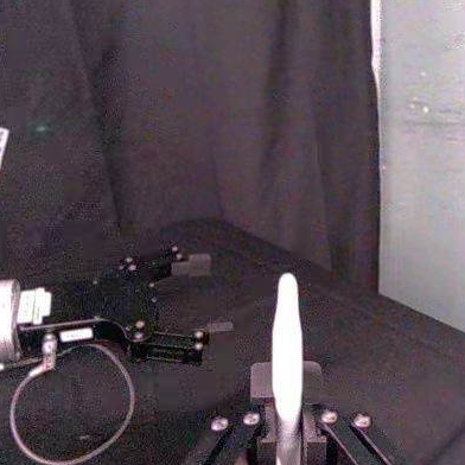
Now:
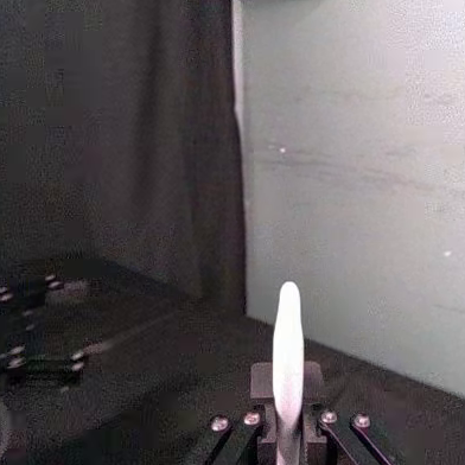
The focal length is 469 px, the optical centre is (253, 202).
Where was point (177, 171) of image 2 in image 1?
[307, 134]
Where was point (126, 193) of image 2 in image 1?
[254, 158]
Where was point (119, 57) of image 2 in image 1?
[247, 15]
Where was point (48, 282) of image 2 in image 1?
[174, 253]
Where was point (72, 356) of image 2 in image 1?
[194, 333]
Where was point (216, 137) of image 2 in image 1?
[350, 96]
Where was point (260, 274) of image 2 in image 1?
[395, 248]
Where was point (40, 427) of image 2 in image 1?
[166, 397]
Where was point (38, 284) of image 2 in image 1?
[161, 255]
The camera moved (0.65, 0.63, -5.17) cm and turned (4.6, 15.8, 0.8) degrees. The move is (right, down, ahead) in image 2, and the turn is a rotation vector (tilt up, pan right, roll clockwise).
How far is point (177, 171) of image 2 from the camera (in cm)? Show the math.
Same point in image 1: (307, 134)
Lens distortion: small
Corrected for the turn = (307, 134) rotated by (-4.6, -15.8, -0.8) degrees = (176, 172)
Parallax in x = 176 - 177 = -1 px, too small to triangulate
Depth ~ 94.4 cm
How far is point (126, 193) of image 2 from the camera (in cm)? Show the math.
Same point in image 1: (254, 158)
Lens distortion: small
Corrected for the turn = (254, 158) rotated by (-4.6, -15.8, -0.8) degrees = (121, 196)
Parallax in x = 121 - 126 = -5 px, too small to triangulate
Depth ~ 91.4 cm
